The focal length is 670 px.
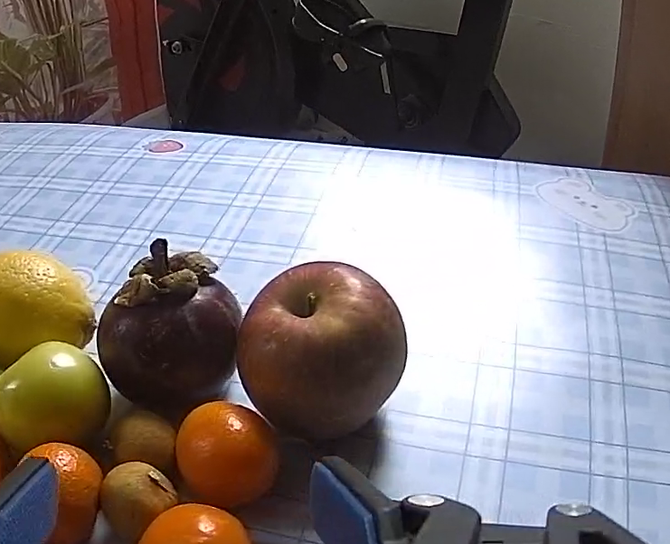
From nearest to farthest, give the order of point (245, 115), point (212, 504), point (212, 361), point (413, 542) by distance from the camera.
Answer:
point (413, 542) < point (212, 504) < point (212, 361) < point (245, 115)

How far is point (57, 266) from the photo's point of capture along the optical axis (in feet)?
0.891

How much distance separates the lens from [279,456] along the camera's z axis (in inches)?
9.78

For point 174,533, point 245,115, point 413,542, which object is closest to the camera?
point 413,542

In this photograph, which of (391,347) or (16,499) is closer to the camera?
(16,499)

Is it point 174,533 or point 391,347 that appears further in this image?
point 391,347

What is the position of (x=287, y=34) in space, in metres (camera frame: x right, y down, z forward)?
(-0.068, -0.406, 1.109)

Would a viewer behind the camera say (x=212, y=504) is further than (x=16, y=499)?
Yes

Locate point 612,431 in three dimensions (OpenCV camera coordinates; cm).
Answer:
(11.6, 6.2, 25.4)

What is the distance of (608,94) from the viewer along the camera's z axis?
110.7 cm

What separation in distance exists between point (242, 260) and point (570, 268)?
0.172m

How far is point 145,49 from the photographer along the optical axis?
1.133 m

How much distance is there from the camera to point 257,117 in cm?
123.2

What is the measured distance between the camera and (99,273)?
342 mm

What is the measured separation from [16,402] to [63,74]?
3.094ft

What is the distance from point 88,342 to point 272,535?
11.6 centimetres

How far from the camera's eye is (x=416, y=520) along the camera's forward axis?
0.311ft

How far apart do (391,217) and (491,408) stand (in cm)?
14.5

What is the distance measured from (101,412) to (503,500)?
15.1cm

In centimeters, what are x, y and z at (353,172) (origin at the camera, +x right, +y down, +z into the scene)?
(1.3, -6.2, 42.3)

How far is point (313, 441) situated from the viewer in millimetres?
252

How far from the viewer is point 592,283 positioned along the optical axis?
32.9 cm

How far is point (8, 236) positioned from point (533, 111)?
41.30 inches
